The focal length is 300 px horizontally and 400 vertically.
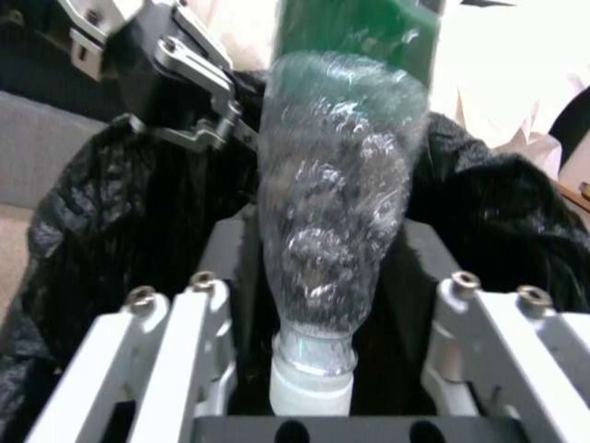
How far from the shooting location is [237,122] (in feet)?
0.641

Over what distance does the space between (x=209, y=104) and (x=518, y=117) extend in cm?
80.1

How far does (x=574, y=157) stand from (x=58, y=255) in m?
1.427

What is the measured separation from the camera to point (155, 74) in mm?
158

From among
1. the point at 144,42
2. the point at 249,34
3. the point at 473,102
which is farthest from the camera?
the point at 473,102

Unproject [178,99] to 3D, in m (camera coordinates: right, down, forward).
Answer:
(-0.068, -0.054, 0.170)

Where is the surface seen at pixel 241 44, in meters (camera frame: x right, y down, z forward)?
(-0.103, -0.251, 0.556)

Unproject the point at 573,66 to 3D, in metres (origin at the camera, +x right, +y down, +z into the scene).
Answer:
(0.869, -0.374, 0.942)

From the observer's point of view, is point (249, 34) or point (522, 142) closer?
point (249, 34)

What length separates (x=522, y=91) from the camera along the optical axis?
0.704 m

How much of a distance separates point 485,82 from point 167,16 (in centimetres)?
77.9

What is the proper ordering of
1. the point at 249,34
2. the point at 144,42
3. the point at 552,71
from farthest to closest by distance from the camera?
the point at 552,71, the point at 249,34, the point at 144,42

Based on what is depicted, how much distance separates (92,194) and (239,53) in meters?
0.448

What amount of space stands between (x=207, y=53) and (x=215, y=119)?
0.045 m

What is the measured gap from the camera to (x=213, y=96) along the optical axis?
0.592ft

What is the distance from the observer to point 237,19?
0.537m

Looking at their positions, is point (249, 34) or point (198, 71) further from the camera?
point (249, 34)

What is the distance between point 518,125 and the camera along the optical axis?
72.0 centimetres

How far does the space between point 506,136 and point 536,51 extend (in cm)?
41.5

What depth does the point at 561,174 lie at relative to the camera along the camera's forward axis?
3.492ft

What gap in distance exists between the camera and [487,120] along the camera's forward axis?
735 mm

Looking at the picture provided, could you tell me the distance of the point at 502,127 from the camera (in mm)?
727
